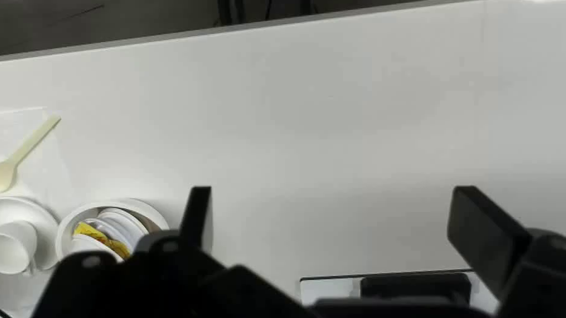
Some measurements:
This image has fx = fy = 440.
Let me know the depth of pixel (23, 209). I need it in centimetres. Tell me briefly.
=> Looking through the camera, pixel (23, 209) is about 53.2cm away.
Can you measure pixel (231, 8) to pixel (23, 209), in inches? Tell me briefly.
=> Straight-line distance, pixel (231, 8) to pixel (23, 209): 34.4in.
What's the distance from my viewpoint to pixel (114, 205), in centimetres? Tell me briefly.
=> Pixel (114, 205) sits 51.8cm from the camera.
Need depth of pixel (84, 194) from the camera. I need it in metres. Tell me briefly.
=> Seen from the camera, pixel (84, 194) lies at a depth of 0.546m.
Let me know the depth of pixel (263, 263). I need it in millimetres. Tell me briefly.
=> In camera coordinates, pixel (263, 263) has a depth of 602mm.
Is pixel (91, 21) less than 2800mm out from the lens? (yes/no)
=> yes
